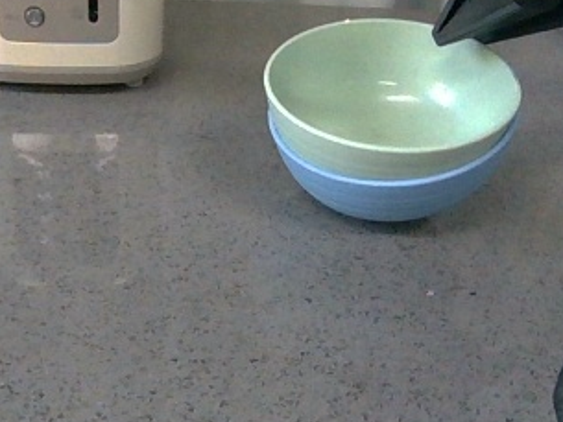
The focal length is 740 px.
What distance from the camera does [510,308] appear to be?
387 mm

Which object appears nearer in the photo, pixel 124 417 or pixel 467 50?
pixel 124 417

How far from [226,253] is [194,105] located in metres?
0.189

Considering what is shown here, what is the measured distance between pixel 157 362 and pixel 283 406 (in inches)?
2.26

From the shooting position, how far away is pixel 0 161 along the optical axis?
1.470 feet

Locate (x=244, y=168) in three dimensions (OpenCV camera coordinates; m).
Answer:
(-0.024, -0.027, 0.474)

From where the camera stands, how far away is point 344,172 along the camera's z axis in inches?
15.85

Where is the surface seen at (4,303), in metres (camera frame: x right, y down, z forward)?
(-0.132, 0.044, 0.336)

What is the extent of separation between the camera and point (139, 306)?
34.8cm

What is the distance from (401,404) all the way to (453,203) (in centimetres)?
14.1

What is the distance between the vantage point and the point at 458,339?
1.181ft

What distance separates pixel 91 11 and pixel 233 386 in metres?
0.309

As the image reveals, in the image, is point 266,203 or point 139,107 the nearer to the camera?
point 266,203

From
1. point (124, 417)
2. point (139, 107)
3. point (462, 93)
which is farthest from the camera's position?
point (139, 107)

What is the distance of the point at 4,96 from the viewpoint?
52.7cm

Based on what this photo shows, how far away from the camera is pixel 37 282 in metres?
0.353

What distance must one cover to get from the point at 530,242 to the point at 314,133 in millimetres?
147

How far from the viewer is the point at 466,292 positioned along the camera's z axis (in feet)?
1.290

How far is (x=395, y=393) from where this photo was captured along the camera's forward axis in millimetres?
324

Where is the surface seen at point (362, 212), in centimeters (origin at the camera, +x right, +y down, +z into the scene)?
(4.4, 0.1, 42.4)

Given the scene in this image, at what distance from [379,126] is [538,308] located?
159mm

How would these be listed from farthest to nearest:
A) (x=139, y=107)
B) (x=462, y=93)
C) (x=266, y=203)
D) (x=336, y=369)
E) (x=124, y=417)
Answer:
(x=139, y=107)
(x=462, y=93)
(x=266, y=203)
(x=336, y=369)
(x=124, y=417)

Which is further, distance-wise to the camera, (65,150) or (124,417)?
(65,150)
